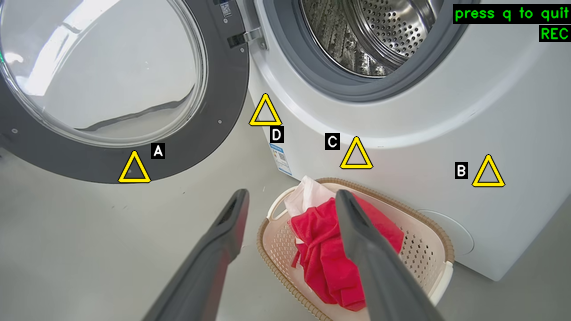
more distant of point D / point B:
point D
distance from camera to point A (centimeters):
46
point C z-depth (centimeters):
43
